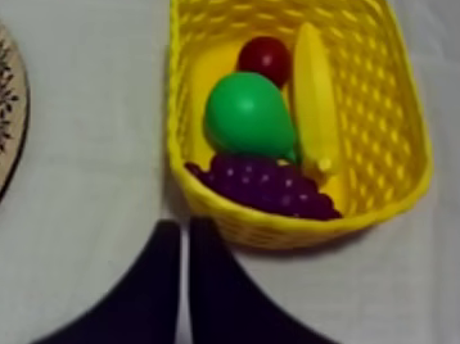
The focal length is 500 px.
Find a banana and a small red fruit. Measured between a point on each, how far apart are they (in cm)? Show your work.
Banana: at (314, 107), depth ≈ 39.2 cm
Small red fruit: at (264, 57), depth ≈ 40.7 cm
Gap across the image ≈ 5.7 cm
Depth gap = 40.7 − 39.2 = 1.5 cm
Total distance = √(gap across the image² + depth gap²) = √(5.7² + 1.5²) = 5.9 cm
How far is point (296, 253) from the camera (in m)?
0.375
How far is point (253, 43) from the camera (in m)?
0.414
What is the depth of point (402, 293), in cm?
36.6
